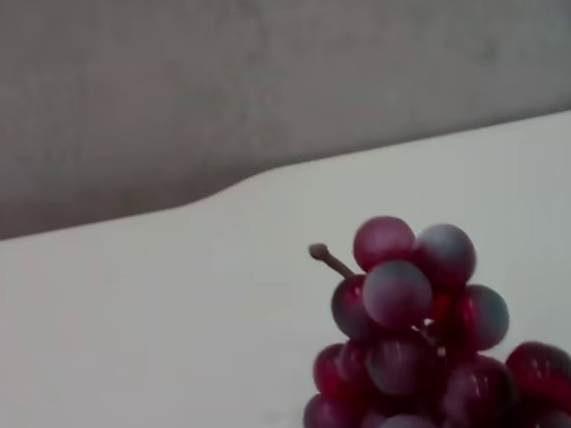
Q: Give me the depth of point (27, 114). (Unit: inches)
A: Approx. 18.9 in.
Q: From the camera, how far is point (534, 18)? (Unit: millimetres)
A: Approx. 439 mm.
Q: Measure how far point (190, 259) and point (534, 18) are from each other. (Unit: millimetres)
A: Approx. 202 mm.
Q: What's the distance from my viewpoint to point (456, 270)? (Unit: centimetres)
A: Approx. 25.0 cm.
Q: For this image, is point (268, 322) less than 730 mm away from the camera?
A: Yes.
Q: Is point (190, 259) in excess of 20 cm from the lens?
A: Yes.
